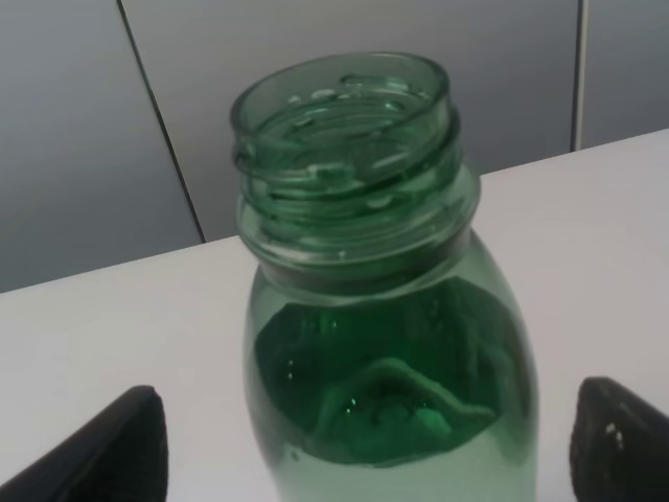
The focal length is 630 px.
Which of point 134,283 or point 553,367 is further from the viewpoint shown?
point 134,283

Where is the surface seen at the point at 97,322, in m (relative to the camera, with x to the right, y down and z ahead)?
(-0.154, 0.049, 0.419)

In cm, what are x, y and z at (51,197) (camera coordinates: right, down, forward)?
(-25.4, -4.6, 57.9)

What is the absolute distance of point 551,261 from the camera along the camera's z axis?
0.40 metres

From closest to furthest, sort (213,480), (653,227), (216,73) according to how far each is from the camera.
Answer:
(213,480), (653,227), (216,73)

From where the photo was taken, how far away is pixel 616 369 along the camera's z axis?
1.047 feet

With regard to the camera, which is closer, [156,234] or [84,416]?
[84,416]

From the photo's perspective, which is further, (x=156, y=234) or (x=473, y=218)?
(x=156, y=234)

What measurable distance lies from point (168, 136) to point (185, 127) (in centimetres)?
1.8

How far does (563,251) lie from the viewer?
0.40 metres

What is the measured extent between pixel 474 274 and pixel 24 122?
15.58 inches

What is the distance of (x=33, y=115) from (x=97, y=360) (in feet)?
0.84

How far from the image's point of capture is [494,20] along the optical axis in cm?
57.1

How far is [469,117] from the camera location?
0.62m

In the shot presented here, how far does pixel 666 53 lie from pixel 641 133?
0.274ft

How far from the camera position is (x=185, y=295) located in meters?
0.43

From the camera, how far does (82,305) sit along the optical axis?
0.44 metres

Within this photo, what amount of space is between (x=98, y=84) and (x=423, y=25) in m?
0.28

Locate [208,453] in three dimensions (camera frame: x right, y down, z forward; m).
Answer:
(-0.062, 0.102, 0.318)

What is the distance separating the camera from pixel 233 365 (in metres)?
0.37

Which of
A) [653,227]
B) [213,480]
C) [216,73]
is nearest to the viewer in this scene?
[213,480]

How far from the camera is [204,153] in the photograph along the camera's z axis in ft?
1.92

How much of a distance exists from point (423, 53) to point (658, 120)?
27.2 cm
